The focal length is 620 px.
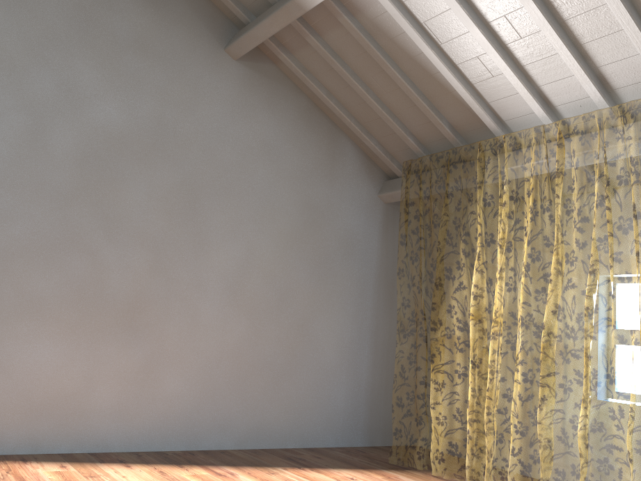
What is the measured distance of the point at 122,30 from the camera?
468cm

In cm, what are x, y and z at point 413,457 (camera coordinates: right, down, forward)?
(214, 499, 1427)

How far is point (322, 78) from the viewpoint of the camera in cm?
533

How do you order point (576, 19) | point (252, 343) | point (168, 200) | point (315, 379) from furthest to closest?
point (315, 379) → point (252, 343) → point (168, 200) → point (576, 19)

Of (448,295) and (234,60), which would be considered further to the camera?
(448,295)

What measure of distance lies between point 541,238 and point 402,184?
357 cm

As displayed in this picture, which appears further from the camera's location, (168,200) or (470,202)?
(470,202)

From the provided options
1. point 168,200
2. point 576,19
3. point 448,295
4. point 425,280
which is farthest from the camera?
point 448,295

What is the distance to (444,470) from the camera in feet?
45.0

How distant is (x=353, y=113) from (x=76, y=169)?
7.95ft

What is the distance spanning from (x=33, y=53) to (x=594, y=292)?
18.0m

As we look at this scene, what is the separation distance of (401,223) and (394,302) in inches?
397

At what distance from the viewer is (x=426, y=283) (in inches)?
573

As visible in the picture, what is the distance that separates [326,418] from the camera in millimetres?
5482

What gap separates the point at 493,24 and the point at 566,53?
0.51 m

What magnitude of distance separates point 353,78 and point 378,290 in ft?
6.71

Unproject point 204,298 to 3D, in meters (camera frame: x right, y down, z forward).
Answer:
(-0.92, 0.46, 4.91)

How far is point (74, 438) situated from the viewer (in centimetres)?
427

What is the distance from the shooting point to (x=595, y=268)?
19.3 metres

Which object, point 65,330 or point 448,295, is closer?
point 65,330

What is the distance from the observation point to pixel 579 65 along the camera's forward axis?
12.9 feet

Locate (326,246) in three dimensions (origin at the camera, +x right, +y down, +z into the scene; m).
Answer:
(0.05, 0.05, 5.63)

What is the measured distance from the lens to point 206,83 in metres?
5.06
